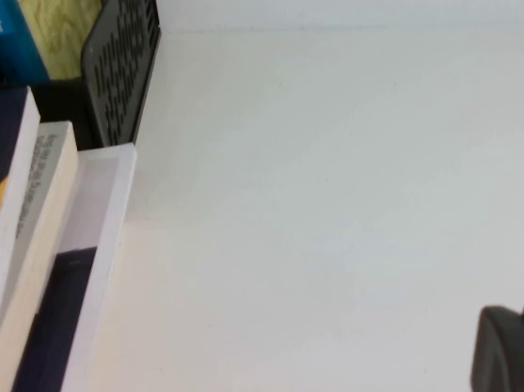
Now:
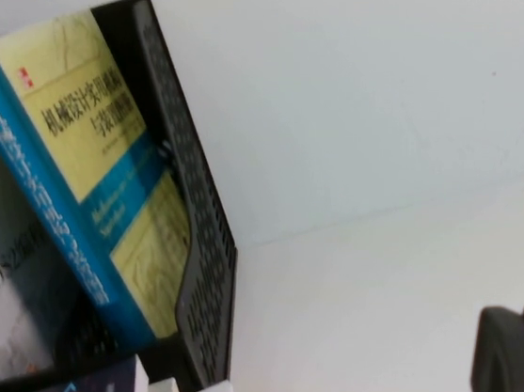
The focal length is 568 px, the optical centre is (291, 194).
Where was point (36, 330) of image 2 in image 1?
out of view
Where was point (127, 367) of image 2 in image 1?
[15, 96]
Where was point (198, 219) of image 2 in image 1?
out of view
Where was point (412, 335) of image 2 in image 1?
[331, 145]
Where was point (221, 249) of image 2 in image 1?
[143, 20]
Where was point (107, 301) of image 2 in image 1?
[0, 30]
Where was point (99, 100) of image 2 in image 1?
out of view
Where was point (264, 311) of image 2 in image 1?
[181, 97]
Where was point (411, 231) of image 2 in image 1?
[352, 51]
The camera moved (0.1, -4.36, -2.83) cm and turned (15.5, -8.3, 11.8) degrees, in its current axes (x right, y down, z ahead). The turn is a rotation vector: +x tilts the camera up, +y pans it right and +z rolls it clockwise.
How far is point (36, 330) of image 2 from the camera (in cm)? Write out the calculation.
Match in image 1: out of view, so can't triangulate
Estimated depth: about 42.5 cm
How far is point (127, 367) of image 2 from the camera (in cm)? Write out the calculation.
Match in image 1: (15, 96)
Lens distortion: small
Without the rotation = (15, 96) rotated by (-15.5, 8.3, -11.8) degrees = (112, 298)
Parallax in y = 298 - 367 = -69 px
Pixels from centre = 298 - 194 = 104 px
Depth = (focal length * move down - pixels from centre * move ahead) / parallax = (568 * (-4.36) - 104 * (-2.83)) / (-69) = (-2476.48 - (-294.32)) / (-69) = -2182.16 / (-69) = 31.6 cm
